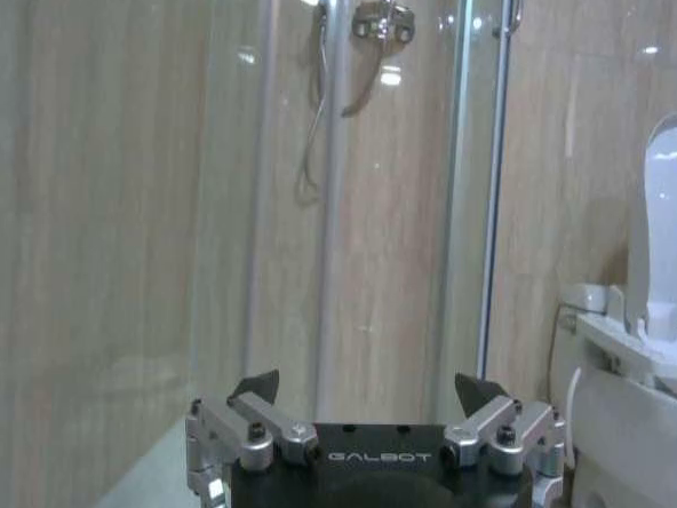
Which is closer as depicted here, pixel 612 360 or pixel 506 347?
pixel 612 360

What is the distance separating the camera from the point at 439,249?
122.9 cm

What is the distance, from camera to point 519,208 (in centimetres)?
124.9

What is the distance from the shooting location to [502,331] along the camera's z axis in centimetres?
124.2

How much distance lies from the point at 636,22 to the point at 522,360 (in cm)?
96.0

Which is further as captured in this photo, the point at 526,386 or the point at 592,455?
the point at 526,386

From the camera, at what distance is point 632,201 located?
987mm

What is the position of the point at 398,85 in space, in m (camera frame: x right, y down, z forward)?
(0.201, -0.423, 1.237)

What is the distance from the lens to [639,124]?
4.138 feet

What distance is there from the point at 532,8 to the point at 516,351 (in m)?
0.867

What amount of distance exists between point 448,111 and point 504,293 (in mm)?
494

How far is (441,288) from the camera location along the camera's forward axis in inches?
47.91

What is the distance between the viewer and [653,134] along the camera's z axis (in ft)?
3.333

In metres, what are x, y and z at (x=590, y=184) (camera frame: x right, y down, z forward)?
(0.867, -0.179, 1.254)

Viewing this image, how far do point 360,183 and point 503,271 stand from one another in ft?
1.739

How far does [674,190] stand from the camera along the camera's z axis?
3.274 ft

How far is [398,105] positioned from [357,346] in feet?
2.006

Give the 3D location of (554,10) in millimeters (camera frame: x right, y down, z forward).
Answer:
(738, -623, 1253)

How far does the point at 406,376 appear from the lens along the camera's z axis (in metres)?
1.229

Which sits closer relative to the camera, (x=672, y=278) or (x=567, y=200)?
(x=672, y=278)

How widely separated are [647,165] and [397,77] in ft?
2.423
